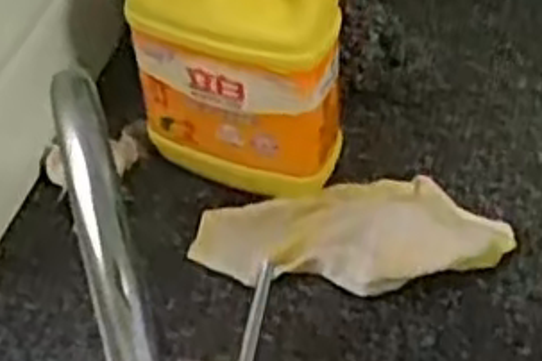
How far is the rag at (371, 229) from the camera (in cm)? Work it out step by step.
Edge pixels: (189, 260), (508, 224)
True size ≈ 23.5 cm
Apparent size = √((508 - 189)² + (260 - 224)²) = 321 px
Focal length ≈ 1060 px
Distance from the camera = focal length · true size / apparent size = 1060 · 23.5 / 321 = 77.6 cm
